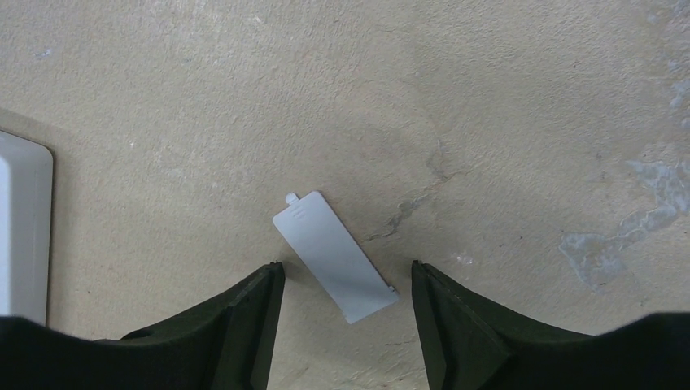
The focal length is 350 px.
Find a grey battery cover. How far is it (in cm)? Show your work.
Location: (333, 254)
Edge pixels: (286, 196), (375, 311)
Span in the image = √((375 - 286)² + (311 - 196)²) = 145 px
Physical span ≈ 6.6 cm
Depth = focal length × physical span / span in the image = 350 × 6.6 / 145 = 15.9 cm
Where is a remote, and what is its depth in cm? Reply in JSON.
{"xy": [23, 232], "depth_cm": 14.1}
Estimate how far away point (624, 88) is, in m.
0.123
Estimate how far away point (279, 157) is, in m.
0.140
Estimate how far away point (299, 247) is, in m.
0.152
